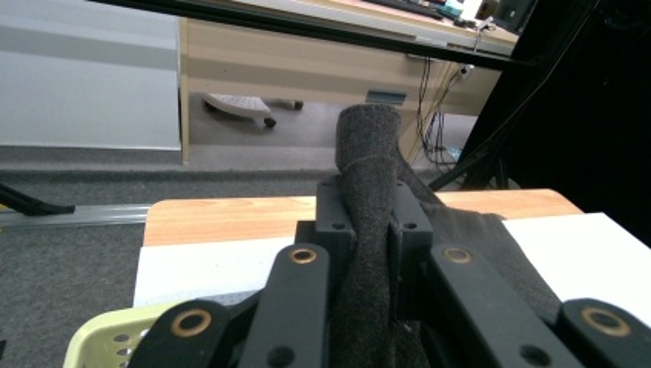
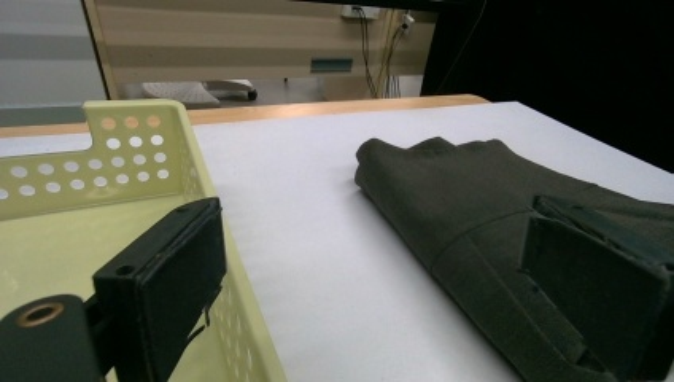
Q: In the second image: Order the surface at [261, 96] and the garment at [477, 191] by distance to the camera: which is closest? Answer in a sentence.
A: It's the garment at [477, 191].
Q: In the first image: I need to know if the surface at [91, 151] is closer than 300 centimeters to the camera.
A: yes
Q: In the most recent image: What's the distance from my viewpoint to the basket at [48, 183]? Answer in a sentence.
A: That's 25.5 centimeters.
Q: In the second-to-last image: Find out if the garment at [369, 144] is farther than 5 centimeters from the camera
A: yes
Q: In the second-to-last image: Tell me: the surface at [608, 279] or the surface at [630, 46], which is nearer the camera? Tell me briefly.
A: The surface at [608, 279].
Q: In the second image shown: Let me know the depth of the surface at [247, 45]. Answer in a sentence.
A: I'd say 138.1 centimeters.
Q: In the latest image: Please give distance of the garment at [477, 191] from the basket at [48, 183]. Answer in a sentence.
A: I get 33.3 centimeters.
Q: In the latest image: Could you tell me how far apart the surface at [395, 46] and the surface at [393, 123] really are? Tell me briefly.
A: Close to 131.0 centimeters.
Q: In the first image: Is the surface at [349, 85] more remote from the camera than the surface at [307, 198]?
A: yes
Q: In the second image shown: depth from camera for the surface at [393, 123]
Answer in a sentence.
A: That's 50.4 centimeters.
